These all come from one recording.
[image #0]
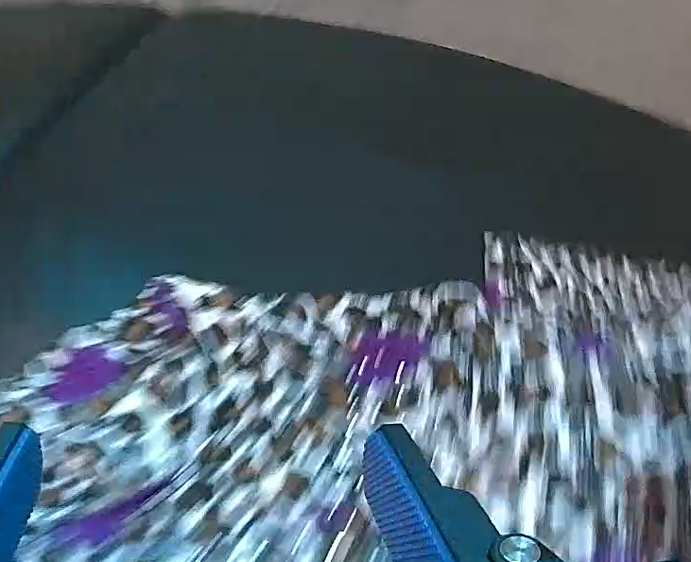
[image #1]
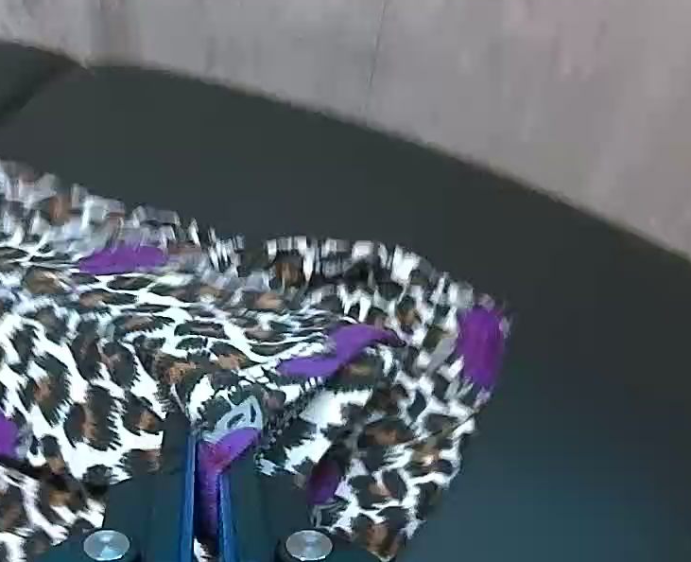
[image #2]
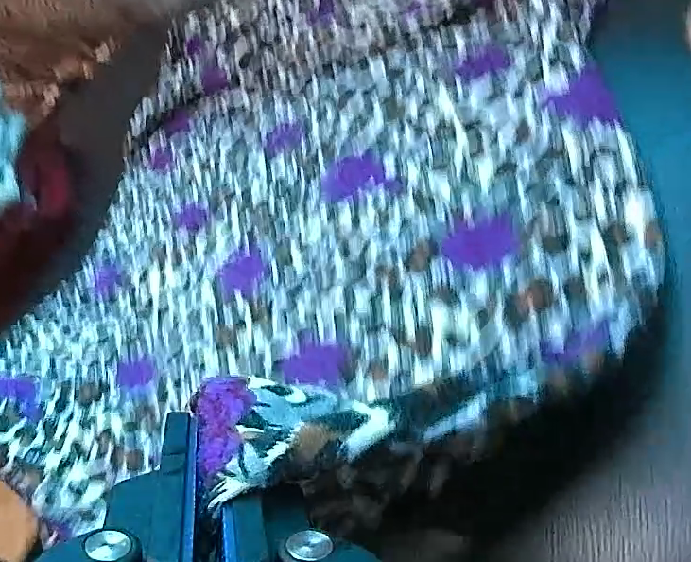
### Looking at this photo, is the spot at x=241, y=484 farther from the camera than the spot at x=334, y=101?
No.

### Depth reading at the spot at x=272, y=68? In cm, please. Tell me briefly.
I'd say 39.6 centimeters.

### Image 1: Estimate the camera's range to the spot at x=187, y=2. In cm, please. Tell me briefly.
Approximately 36.0 centimeters.

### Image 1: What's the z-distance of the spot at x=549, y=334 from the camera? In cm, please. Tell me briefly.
Roughly 28.5 centimeters.

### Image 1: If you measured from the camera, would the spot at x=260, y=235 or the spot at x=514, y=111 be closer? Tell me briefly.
Closer: the spot at x=260, y=235

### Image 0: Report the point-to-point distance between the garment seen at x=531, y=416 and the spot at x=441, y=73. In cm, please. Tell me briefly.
~28.7 centimeters

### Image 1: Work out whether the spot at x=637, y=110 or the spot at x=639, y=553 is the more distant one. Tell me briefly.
The spot at x=637, y=110 is more distant.

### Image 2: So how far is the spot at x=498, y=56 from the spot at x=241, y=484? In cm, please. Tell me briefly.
24.0 centimeters

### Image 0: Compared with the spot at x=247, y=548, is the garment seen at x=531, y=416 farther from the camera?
Yes.

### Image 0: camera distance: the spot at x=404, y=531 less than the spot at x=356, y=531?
Yes.

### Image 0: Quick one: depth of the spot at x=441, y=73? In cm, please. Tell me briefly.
Roughly 44.5 centimeters from the viewpoint.

